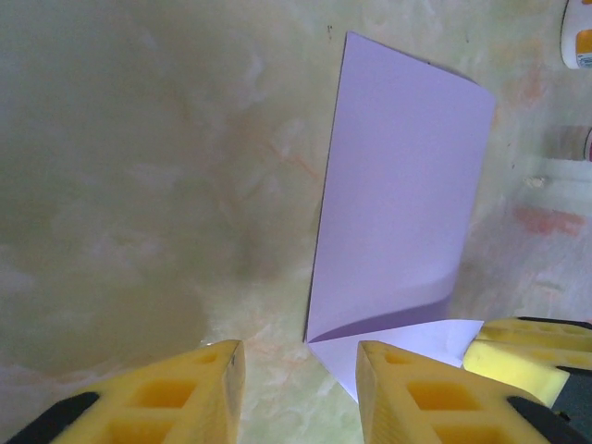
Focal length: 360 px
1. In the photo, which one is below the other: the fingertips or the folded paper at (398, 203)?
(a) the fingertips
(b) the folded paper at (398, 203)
a
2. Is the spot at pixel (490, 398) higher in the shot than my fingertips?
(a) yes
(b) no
b
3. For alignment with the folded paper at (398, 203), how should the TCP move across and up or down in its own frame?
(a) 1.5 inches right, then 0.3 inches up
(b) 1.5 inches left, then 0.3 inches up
a
